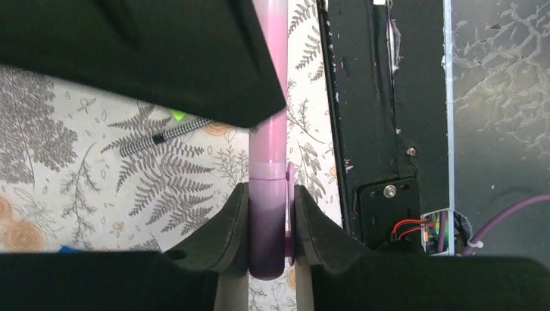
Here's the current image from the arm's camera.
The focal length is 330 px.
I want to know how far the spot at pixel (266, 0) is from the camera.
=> roughly 11.6 centimetres
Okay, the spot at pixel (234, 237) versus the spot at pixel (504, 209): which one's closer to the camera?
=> the spot at pixel (234, 237)
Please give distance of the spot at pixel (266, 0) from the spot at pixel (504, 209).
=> roughly 41.0 centimetres
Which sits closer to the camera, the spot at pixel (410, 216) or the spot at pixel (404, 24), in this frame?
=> the spot at pixel (404, 24)
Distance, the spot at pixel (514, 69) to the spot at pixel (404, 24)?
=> roughly 14.1 centimetres
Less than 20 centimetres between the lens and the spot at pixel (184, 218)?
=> no
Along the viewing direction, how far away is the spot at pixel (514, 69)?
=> roughly 34.6 centimetres
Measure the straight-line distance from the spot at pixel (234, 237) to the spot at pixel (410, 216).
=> roughly 33.6 centimetres
